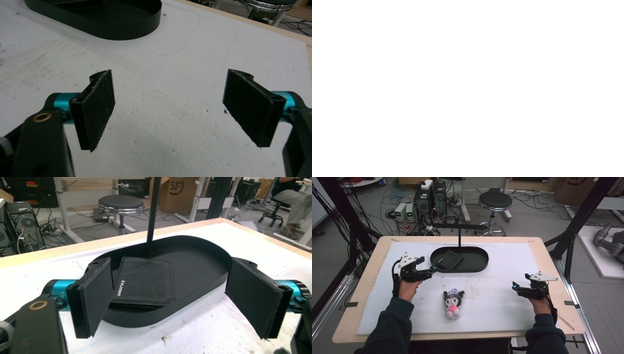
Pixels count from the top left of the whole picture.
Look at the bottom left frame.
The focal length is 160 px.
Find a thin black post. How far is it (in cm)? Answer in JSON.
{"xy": [153, 213], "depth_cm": 28.8}
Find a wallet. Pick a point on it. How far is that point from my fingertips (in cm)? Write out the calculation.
Where the fingertips would meet: at (169, 276), depth ≈ 11.4 cm
Wallet: at (145, 282), depth ≈ 26.1 cm
Ahead = object depth - fingertip depth = 26.1 - 11.4 = 14.7 cm
Right of the fingertips ≈ -2.7 cm
Down from the fingertips ≈ 2.1 cm
Distance = √(ahead² + right² + down²) = √(14.7² + (-2.7)² + 2.1²) = 15.1 cm
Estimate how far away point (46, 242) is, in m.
1.476
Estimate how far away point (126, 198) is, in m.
1.162
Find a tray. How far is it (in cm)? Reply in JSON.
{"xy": [213, 256], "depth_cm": 37.1}
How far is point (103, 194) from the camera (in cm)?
170.4
